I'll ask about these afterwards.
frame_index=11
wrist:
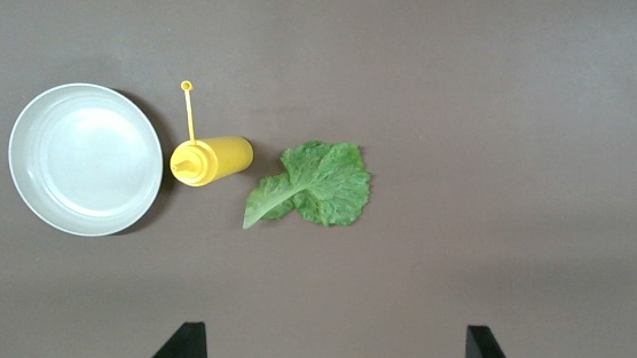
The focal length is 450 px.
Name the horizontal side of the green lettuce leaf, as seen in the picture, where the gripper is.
right
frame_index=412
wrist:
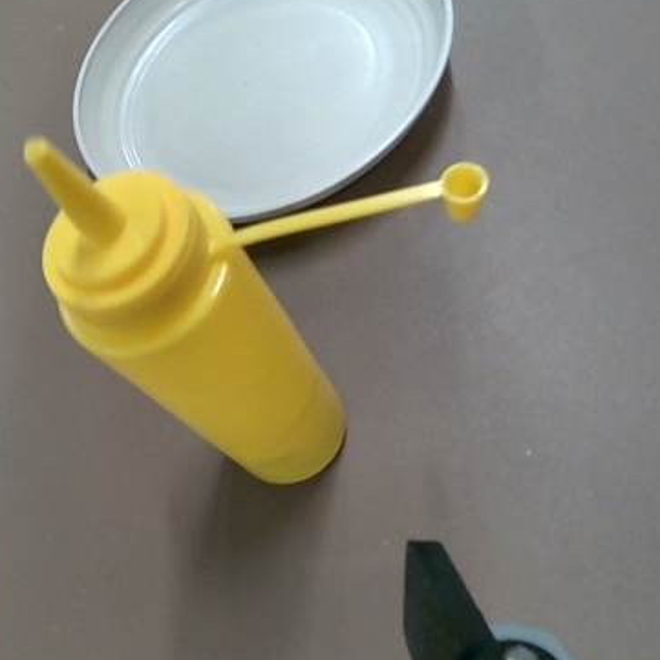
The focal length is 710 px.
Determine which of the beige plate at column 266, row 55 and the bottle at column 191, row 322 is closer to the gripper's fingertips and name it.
bottle
